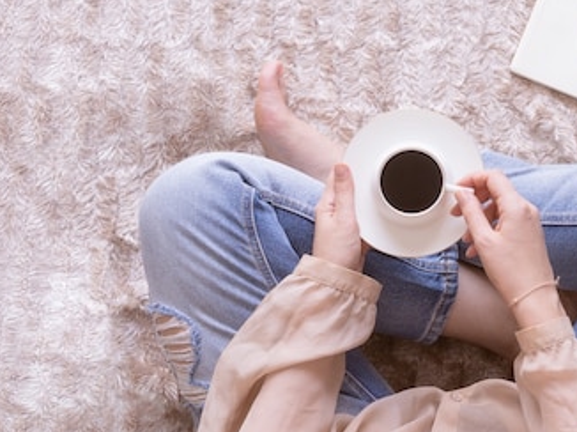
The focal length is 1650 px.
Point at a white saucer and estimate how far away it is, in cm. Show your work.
Position in the image: (372, 162)
Edges: (402, 255), (415, 108)
Apparent span = sqrt((415 - 402)^2 + (255 - 108)^2) = 148 px
True span: about 15.6 cm
Depth = focal length * true span / apparent span = 1650 * 15.6 / 148 = 173.9 cm
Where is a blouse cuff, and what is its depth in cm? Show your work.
Position in the image: (338, 278)
Edges: (300, 262), (377, 293)
Apparent span = sqrt((377 - 300)^2 + (293 - 262)^2) = 83 px
True span: about 8.8 cm
Depth = focal length * true span / apparent span = 1650 * 8.8 / 83 = 174.9 cm
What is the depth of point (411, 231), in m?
1.72
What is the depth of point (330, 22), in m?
2.09
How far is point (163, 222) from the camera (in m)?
1.89
